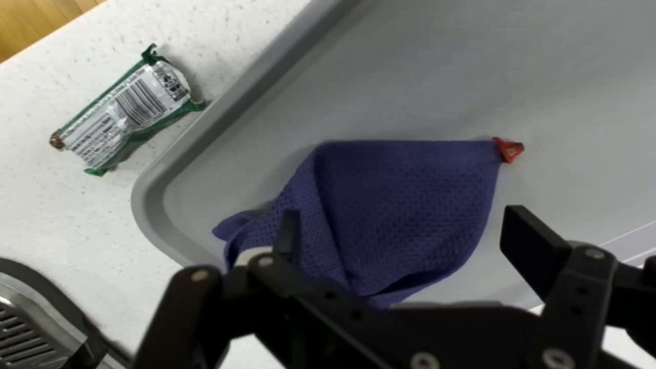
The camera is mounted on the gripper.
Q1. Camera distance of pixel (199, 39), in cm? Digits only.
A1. 24.6

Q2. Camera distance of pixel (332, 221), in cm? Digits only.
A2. 25.7

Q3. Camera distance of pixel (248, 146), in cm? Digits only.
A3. 28.3

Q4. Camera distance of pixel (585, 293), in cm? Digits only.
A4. 8.8

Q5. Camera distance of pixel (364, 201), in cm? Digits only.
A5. 26.0

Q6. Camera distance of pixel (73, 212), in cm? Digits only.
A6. 34.2

